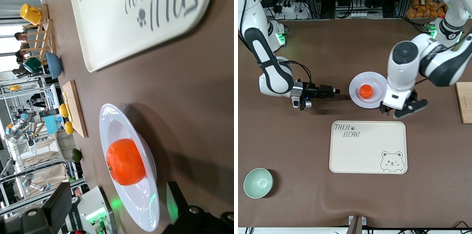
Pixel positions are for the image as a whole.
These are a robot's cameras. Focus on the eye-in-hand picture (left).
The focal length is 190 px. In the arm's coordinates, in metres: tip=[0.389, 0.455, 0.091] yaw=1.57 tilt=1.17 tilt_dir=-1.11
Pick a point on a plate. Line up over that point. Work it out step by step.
Plate: pixel (145, 215)
Where the gripper would land: (197, 154)
Gap right in the image ≈ -0.048 m
Gap up in the image ≈ -0.155 m
Image right, in the arm's axes = (cos(yaw), sin(yaw)) = (cos(1.57), sin(1.57)) = (0.001, 1.000)
Image up, in the arm's axes = (-sin(yaw), cos(yaw)) = (-1.000, 0.001)
Move = gap right × image right + gap up × image up = -0.048 × (0.001, 1.000) + (-0.155) × (-1.000, 0.001) = (0.155, -0.048) m
New position = tip + move = (0.389, 0.455) + (0.155, -0.048) = (0.544, 0.407) m
Distance to move = √(0.155² + (-0.048)²) = 0.162 m
Lined up to begin with (within 0.02 m)? 0.162 ≥ 0.02, so no
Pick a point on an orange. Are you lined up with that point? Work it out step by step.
Orange: pixel (125, 162)
Where the gripper would land: (197, 154)
Gap right in the image ≈ -0.081 m
Gap up in the image ≈ -0.060 m
Image right, in the arm's axes = (cos(yaw), sin(yaw)) = (cos(1.57), sin(1.57)) = (0.001, 1.000)
Image up, in the arm's axes = (-sin(yaw), cos(yaw)) = (-1.000, 0.001)
Move = gap right × image right + gap up × image up = -0.081 × (0.001, 1.000) + (-0.060) × (-1.000, 0.001) = (0.060, -0.081) m
New position = tip + move = (0.389, 0.455) + (0.060, -0.081) = (0.449, 0.374) m
Distance to move = √(0.060² + (-0.081)²) = 0.101 m
Lined up (within 0.02 m)? 0.101 ≥ 0.02, so no
